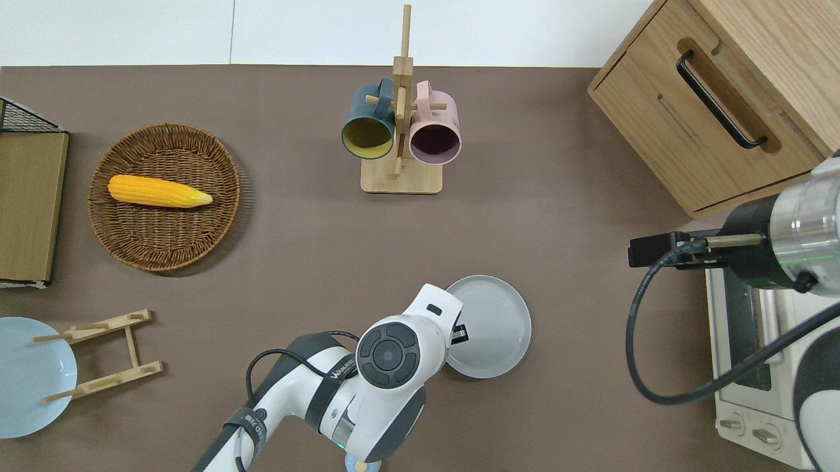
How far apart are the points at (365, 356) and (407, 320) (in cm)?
6.1
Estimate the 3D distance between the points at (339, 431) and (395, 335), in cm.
13.2
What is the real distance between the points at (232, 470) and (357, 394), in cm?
13.7
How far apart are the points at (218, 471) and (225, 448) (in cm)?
2.5
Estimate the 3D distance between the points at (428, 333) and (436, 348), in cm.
2.6
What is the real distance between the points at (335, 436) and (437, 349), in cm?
15.3
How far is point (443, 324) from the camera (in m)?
0.620
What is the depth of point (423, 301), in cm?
63.6
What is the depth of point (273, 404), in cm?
49.9
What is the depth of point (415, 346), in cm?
48.8
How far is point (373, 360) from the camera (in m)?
0.484
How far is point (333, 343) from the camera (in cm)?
57.3
